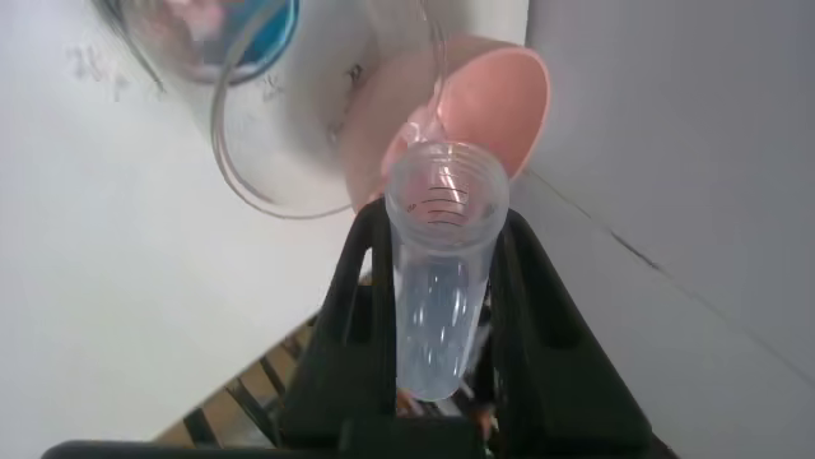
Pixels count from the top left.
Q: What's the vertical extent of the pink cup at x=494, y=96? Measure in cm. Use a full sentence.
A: The pink cup at x=494, y=96 stands 7.5 cm high.
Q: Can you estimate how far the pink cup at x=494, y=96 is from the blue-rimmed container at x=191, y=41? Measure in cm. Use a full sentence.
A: The segment joining the blue-rimmed container at x=191, y=41 and the pink cup at x=494, y=96 has a length of 19.2 cm.
